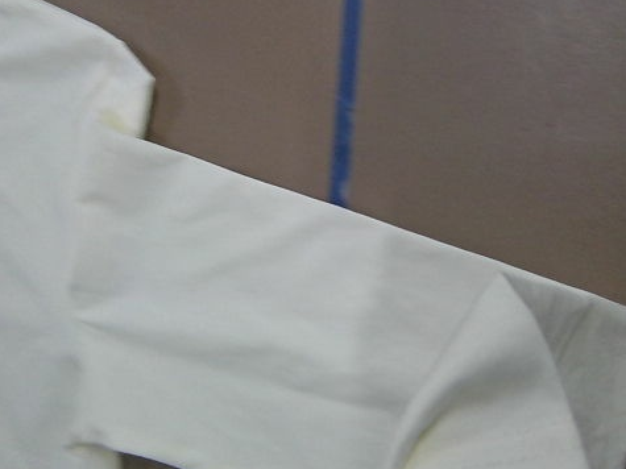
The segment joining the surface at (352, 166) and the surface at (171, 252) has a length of 11 cm.
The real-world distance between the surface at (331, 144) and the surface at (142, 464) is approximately 20 cm.
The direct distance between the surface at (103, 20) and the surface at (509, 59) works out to 23 cm.
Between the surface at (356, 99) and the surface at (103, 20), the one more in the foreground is the surface at (356, 99).
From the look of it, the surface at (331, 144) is 31 cm from the camera.
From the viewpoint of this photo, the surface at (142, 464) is 33 cm away.
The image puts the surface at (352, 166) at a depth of 30 cm.
